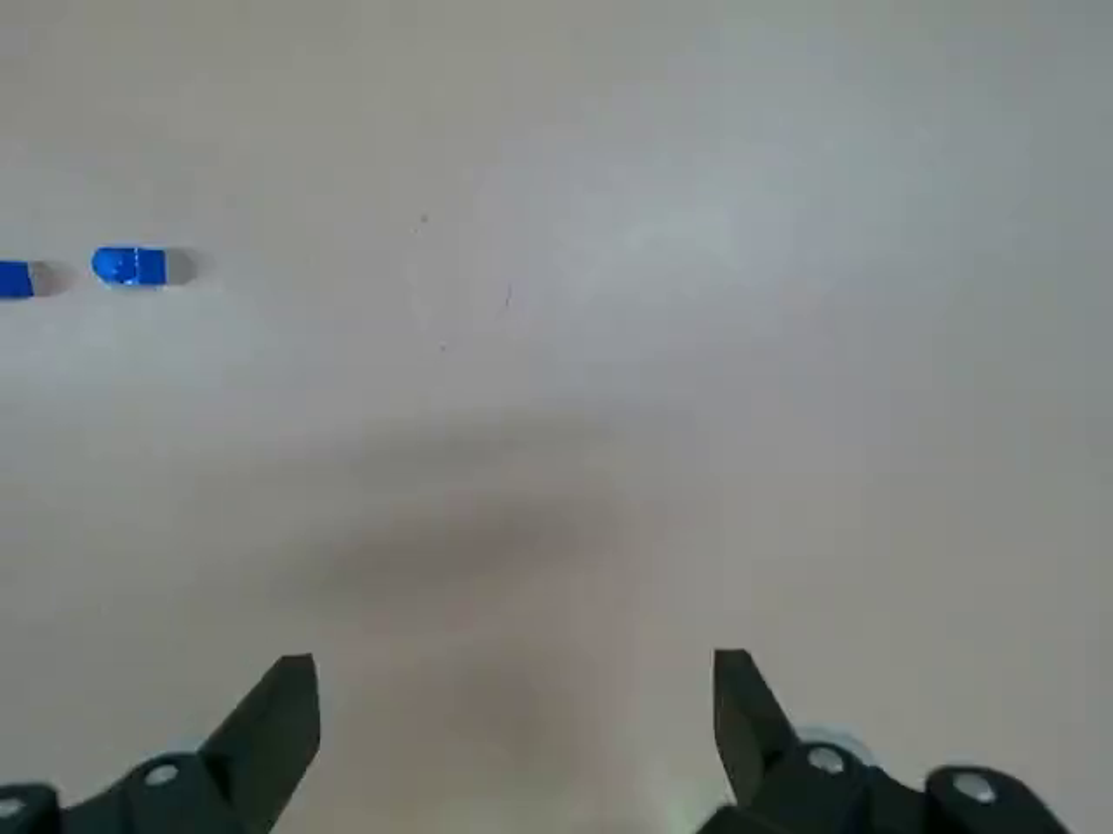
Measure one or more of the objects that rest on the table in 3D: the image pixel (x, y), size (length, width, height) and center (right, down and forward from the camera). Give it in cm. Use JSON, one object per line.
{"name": "small blue block", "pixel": [129, 266], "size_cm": [4.5, 3.0, 4.5], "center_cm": [-36.2, -12.9, 57.8]}

